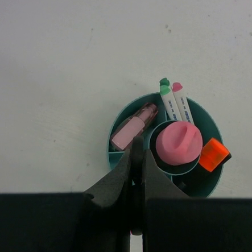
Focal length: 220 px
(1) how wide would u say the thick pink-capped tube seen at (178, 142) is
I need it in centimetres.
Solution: Roughly 4.6 cm.
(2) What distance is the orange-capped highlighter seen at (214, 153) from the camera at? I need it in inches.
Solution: I'd say 10.1 in.
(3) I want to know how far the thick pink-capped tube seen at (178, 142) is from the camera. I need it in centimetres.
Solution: Its depth is about 20.5 cm.
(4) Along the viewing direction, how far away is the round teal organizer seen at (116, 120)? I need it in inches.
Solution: I'd estimate 10.4 in.
